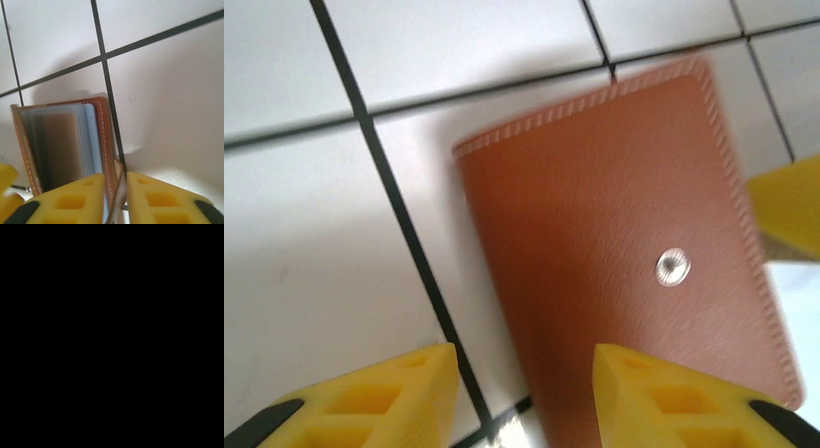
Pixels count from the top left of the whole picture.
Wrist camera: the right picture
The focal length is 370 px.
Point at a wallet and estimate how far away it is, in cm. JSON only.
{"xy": [596, 234], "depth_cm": 10.2}
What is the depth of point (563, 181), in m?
0.102
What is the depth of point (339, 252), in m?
0.101
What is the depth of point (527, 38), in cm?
13.7
